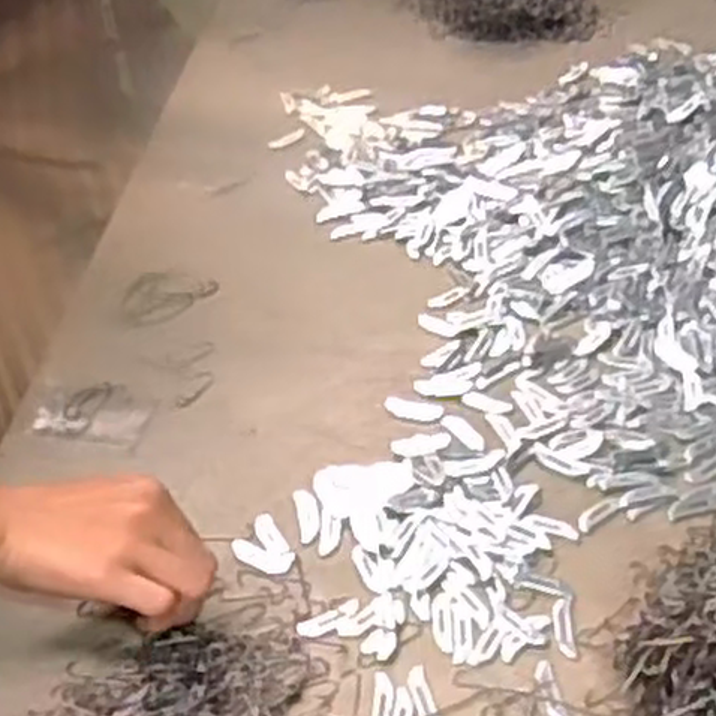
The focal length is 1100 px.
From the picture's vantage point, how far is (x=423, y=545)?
2.016 ft

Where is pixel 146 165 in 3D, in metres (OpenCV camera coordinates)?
(-0.175, -0.158, 0.911)

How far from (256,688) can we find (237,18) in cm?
75.7

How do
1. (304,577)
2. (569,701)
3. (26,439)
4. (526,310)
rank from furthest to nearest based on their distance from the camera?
(526,310) > (26,439) > (304,577) > (569,701)

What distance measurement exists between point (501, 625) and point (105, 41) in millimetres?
734

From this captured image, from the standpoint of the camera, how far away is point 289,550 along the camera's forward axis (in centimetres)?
61.7

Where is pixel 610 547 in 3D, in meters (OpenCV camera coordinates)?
(0.142, 0.107, 0.618)

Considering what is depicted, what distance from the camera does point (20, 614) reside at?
1.918 ft

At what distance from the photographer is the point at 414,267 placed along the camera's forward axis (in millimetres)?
806

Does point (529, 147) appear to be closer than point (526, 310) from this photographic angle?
No

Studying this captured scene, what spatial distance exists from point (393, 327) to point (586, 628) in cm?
26.5

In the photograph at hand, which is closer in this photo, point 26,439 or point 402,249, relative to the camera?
point 26,439

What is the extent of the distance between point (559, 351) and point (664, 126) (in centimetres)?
22.3

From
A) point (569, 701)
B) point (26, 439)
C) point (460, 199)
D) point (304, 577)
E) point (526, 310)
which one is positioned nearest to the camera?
point (569, 701)

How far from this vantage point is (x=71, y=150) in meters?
1.085

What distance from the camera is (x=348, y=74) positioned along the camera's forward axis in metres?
1.022

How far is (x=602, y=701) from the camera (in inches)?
21.39

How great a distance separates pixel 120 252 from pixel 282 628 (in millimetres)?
362

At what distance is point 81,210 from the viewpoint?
1089mm

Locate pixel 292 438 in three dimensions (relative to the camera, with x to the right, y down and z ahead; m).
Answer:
(-0.041, 0.050, 0.684)

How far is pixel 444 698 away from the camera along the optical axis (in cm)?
54.7

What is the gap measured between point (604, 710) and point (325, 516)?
187mm
